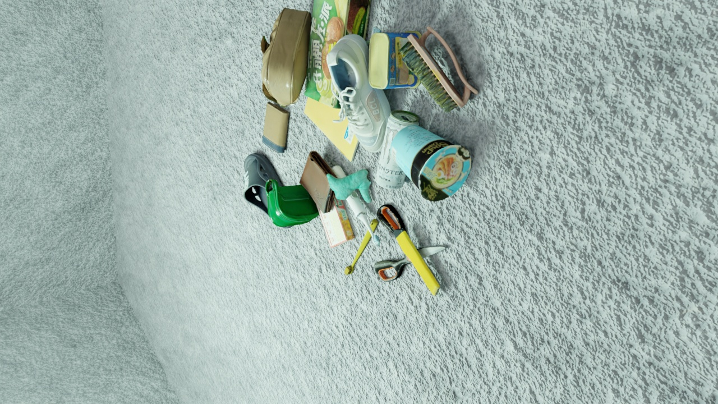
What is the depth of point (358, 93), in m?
0.933
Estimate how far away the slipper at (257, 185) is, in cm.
144.1
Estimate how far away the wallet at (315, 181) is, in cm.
120.5
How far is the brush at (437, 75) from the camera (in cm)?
86.4
